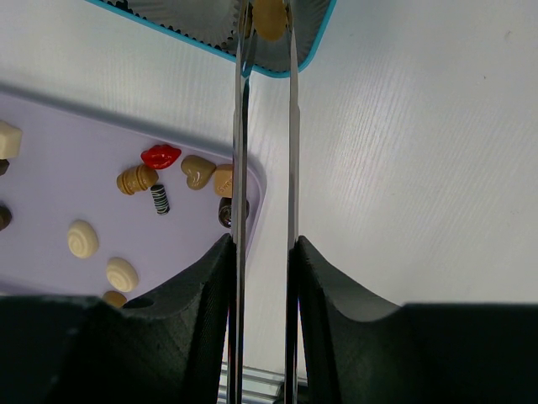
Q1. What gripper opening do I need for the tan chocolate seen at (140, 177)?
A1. About 2.0 cm.

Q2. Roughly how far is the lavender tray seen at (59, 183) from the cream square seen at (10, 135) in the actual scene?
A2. About 5.2 cm.

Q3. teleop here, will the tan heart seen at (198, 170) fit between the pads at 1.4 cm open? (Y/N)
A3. N.

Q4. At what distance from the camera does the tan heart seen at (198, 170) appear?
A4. About 27.0 cm.

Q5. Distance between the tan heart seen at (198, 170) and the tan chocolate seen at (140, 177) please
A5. About 4.9 cm.

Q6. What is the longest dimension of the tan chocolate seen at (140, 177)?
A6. About 3.4 cm.

